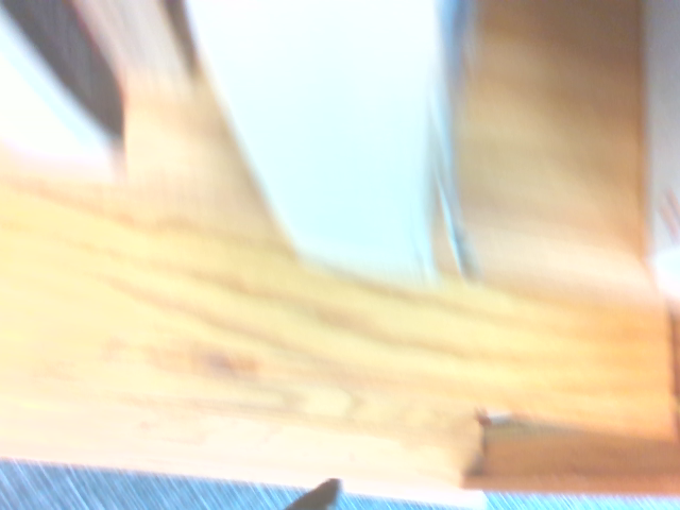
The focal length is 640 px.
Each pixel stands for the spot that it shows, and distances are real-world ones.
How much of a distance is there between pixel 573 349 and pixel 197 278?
323 mm

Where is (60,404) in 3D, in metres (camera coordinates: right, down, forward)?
(-0.346, 0.192, 0.800)

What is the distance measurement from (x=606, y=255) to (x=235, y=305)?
0.324 meters

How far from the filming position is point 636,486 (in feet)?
1.956

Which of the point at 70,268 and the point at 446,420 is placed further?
the point at 446,420

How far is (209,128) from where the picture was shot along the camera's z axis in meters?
0.519

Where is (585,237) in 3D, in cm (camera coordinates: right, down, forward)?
(21.1, -0.9, 55.9)

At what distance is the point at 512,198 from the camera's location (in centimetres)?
54.4

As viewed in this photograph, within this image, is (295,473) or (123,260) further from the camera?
(295,473)

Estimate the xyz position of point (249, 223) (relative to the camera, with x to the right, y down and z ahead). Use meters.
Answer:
(-0.073, -0.020, 0.511)

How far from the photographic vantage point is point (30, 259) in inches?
18.31

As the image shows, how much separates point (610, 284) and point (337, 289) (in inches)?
9.85

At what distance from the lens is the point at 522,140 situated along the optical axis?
519 millimetres

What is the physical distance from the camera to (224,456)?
843mm

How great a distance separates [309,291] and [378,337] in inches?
2.63

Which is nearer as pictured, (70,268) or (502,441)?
(70,268)

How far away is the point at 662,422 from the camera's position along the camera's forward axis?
559 mm

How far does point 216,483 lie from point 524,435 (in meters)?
0.432

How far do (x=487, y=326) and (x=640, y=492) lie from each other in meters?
0.224

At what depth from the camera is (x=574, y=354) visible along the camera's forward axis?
55.9 centimetres

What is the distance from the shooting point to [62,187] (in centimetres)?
48.5
